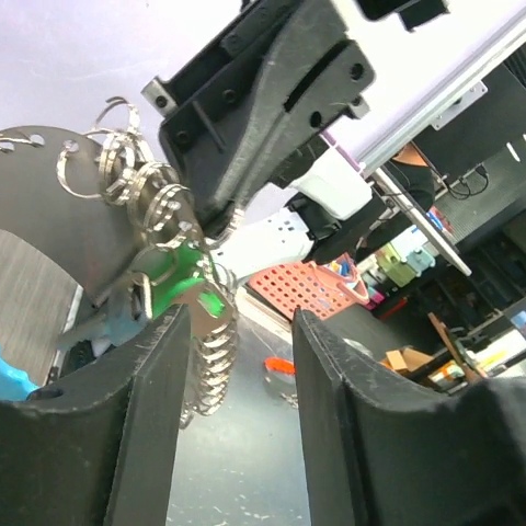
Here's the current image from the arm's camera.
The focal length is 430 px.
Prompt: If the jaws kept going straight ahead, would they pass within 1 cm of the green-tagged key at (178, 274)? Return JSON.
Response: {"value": false}

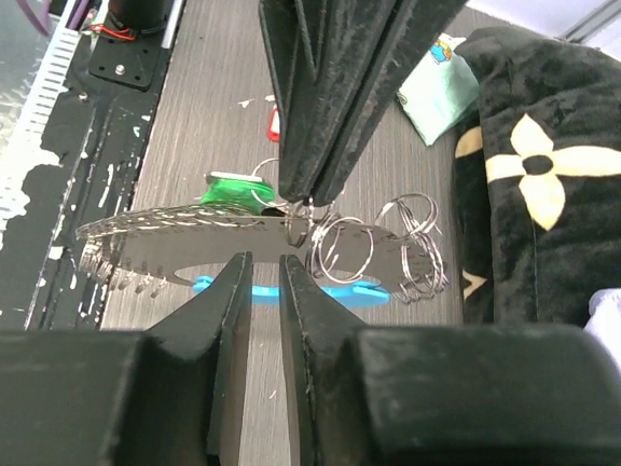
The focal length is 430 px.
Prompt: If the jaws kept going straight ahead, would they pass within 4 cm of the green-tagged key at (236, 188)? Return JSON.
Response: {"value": true}

